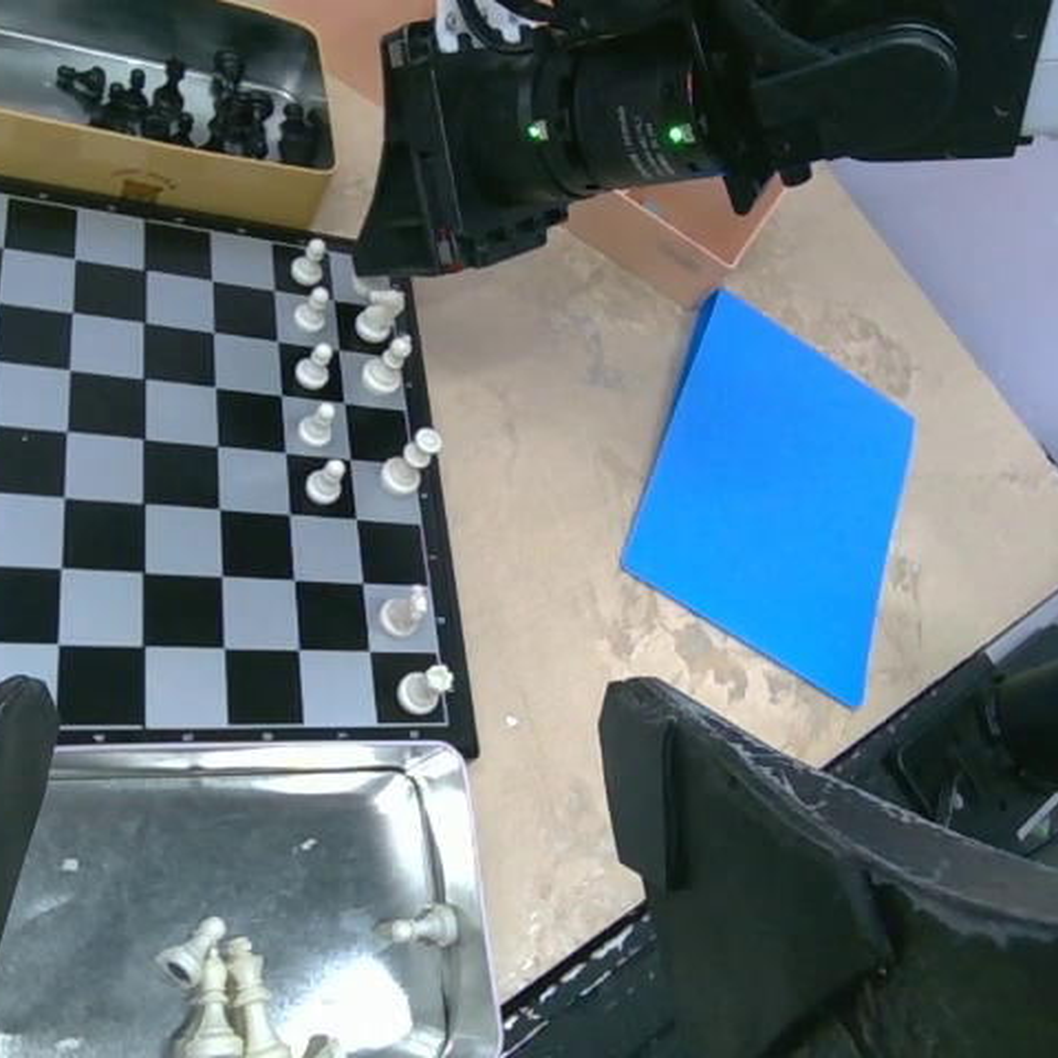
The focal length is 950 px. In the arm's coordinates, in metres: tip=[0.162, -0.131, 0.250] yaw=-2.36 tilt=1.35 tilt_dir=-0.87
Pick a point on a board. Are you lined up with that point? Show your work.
Board: at (34, 516)
Going straight down, the gripper lands at: (140, 903)
Offset right in the picture ≈ -0.062 m
Offset up in the picture ≈ 0.140 m
Picture right, in the arm's axes = (cos(yaw), sin(yaw)) = (cos(-2.36), sin(-2.36)) = (-0.710, -0.704)
Picture up, in the arm's axes = (-sin(yaw), cos(yaw)) = (0.704, -0.710)
Move = offset right · picture right + offset up · picture up = -0.062 · (-0.710, -0.704) + 0.140 · (0.704, -0.710) = (0.143, -0.056) m
Target = tip + move = (0.162, -0.131) + (0.143, -0.056) = (0.305, -0.187) m
Distance to move = √(0.143² + (-0.056)²) = 0.154 m
Lined up (within 0.02 m)? 0.154 ≥ 0.02, so no
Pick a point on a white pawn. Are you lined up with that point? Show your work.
White pawn: at (404, 468)
Going straight down, the gripper lands at: (140, 903)
Offset right in the picture ≈ 0.095 m
Offset up in the picture ≈ 0.195 m
Picture right, in the arm's axes = (cos(yaw), sin(yaw)) = (cos(-2.36), sin(-2.36)) = (-0.710, -0.704)
Picture up, in the arm's axes = (-sin(yaw), cos(yaw)) = (0.704, -0.710)
Move = offset right · picture right + offset up · picture up = 0.095 · (-0.710, -0.704) + 0.195 · (0.704, -0.710) = (0.070, -0.205) m
Target = tip + move = (0.162, -0.131) + (0.070, -0.205) = (0.232, -0.336) m
Distance to move = √(0.070² + (-0.205)²) = 0.217 m
Lined up (within 0.02 m)? 0.217 ≥ 0.02, so no
